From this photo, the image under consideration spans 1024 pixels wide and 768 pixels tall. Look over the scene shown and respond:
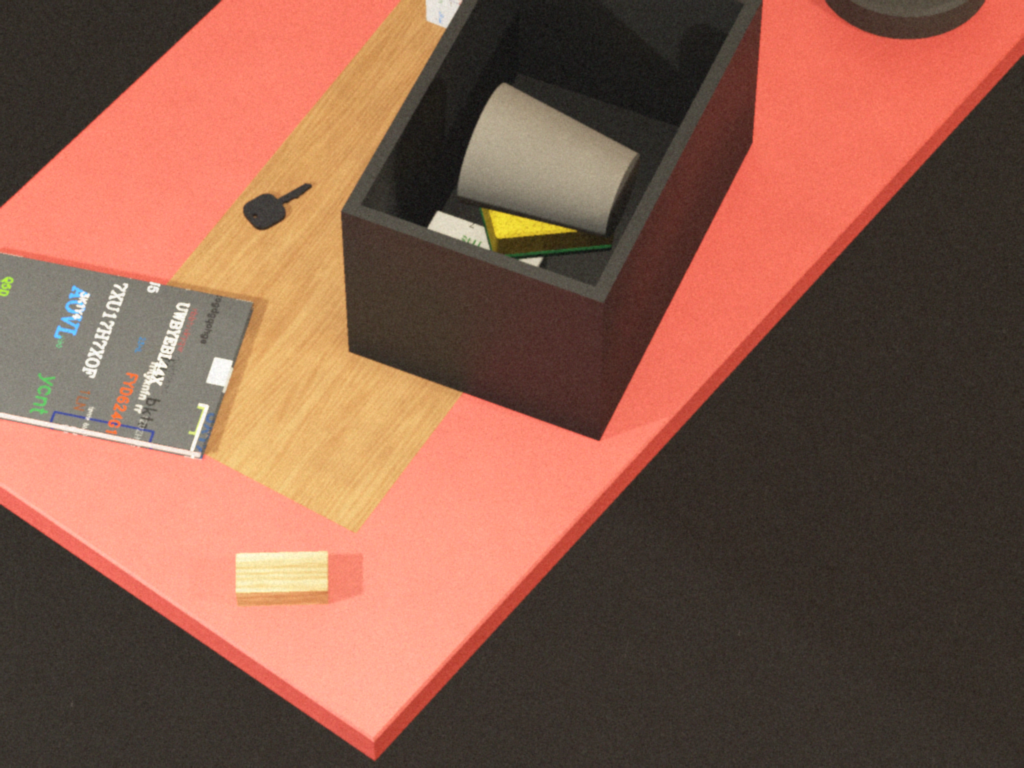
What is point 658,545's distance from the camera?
3.802m

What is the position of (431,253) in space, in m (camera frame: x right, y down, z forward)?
(-0.056, -0.091, 2.961)

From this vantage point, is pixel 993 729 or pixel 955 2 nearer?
pixel 955 2

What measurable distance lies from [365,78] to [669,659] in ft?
2.369

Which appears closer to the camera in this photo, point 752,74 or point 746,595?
point 752,74

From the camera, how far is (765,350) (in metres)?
3.926

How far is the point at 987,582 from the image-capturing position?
3779 millimetres

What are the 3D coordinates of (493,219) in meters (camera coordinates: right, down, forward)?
(-0.013, -0.118, 3.040)

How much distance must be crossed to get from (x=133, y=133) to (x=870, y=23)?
574mm

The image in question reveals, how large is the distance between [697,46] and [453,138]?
0.193m

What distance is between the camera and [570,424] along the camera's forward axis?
3058 mm

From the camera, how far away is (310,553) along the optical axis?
298.3cm

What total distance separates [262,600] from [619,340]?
1.029 ft

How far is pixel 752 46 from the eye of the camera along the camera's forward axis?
3100 millimetres

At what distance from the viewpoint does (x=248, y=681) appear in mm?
3720

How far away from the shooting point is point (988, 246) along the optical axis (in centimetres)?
399.5
